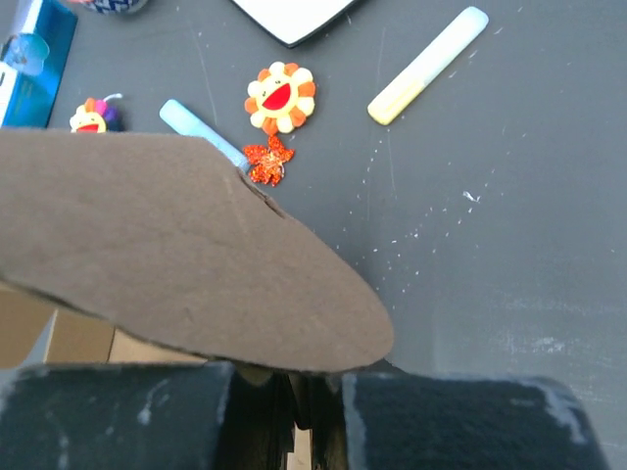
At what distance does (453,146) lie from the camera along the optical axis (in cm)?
30.2

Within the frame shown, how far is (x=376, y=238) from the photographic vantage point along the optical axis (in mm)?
306

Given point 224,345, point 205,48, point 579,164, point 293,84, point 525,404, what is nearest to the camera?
point 525,404

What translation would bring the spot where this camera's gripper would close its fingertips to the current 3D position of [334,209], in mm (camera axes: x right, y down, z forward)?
(21, -45, 173)

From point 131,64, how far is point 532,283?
464 mm

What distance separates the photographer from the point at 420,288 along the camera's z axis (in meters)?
0.29

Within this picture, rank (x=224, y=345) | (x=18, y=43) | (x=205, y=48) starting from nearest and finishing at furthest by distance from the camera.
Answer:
(x=224, y=345), (x=205, y=48), (x=18, y=43)

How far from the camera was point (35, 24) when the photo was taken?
0.45m

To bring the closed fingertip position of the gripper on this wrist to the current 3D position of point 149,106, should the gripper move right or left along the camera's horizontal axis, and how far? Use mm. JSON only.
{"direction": "left", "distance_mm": 175}

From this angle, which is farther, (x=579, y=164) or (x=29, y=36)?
(x=29, y=36)

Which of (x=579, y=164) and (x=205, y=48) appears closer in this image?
(x=579, y=164)

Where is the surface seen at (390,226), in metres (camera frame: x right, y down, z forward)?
(0.061, -0.009, 0.305)

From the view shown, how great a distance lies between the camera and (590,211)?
0.863ft

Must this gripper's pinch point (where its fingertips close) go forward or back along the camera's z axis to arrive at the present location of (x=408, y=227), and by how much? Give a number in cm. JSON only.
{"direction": "forward", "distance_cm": 15.1}

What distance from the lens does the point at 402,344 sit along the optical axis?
11.15 inches

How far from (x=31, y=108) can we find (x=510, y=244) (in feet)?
1.73

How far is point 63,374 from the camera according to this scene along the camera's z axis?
1.28 inches

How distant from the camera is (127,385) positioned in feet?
0.11

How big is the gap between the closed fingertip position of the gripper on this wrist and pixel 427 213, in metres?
0.18

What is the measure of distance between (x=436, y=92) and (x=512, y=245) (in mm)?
139

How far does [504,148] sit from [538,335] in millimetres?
138

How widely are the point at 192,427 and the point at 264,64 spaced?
397 millimetres

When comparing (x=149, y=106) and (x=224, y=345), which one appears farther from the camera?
(x=149, y=106)

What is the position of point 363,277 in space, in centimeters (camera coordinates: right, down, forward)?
(4.0, 3.1, 30.3)

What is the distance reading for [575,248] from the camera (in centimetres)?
26.1

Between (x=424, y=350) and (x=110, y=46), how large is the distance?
485 mm

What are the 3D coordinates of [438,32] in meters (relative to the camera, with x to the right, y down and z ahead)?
(0.107, -0.176, 0.326)
